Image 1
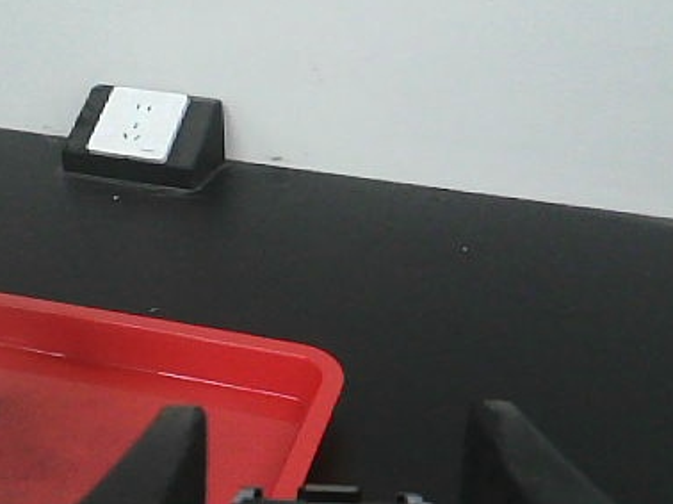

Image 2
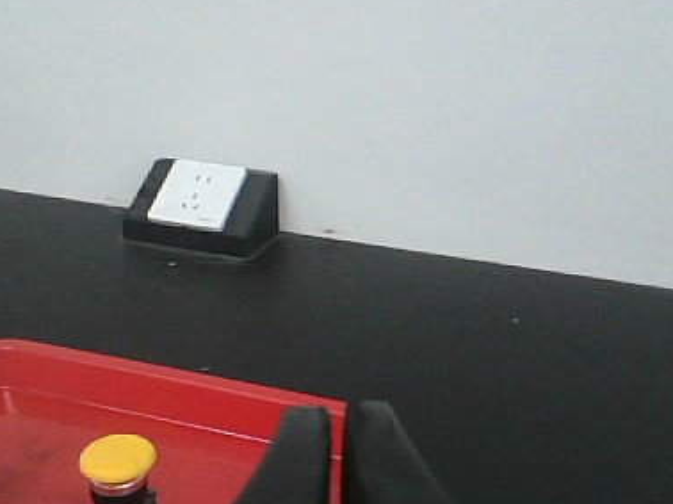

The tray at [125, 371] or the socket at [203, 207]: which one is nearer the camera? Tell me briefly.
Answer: the tray
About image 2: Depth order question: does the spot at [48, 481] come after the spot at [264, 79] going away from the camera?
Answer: No.
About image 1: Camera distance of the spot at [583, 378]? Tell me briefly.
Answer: 0.634 meters from the camera.
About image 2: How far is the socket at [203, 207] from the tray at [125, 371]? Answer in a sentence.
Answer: It comes to 0.324 meters.
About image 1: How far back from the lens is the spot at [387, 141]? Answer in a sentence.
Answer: It's 0.916 meters away.
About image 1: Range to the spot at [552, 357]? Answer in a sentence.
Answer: The depth is 0.657 meters.
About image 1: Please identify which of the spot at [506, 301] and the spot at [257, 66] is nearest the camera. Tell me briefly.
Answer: The spot at [506, 301], by the look of it.
